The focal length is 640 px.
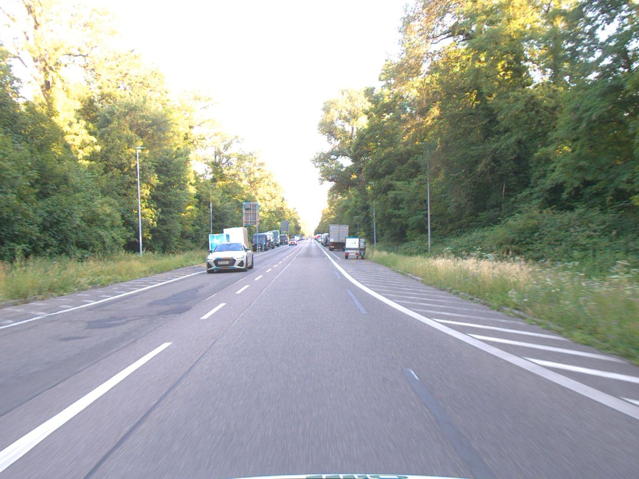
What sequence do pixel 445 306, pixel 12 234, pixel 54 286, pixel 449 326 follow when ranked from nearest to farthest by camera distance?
pixel 449 326, pixel 445 306, pixel 54 286, pixel 12 234

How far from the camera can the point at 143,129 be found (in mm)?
61155

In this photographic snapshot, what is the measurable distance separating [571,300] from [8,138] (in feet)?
85.7

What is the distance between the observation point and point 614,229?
80.2 feet

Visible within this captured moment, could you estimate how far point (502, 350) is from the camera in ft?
29.3

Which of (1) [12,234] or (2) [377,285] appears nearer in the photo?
(2) [377,285]

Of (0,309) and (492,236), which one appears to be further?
(492,236)

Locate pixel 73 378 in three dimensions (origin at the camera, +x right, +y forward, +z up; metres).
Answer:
(-2.73, 7.19, -1.47)

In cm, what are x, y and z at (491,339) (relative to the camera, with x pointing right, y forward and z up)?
(266, 997, -147)

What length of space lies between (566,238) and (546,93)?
14.7m

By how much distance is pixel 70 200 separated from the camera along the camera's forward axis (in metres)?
34.5

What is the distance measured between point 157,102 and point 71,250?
115ft

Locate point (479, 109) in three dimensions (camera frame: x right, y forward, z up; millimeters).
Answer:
(11081, 44713, 8622)

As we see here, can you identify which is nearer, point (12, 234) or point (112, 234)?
point (12, 234)

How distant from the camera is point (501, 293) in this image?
50.0 ft

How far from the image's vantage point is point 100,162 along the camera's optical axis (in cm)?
5421

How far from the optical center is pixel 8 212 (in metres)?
25.1

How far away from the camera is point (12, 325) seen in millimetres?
12860

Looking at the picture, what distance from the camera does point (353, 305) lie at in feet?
49.3

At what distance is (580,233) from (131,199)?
127 feet

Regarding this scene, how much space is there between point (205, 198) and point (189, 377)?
225 ft

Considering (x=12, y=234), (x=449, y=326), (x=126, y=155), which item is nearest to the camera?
(x=449, y=326)

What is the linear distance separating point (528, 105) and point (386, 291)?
22.5 meters
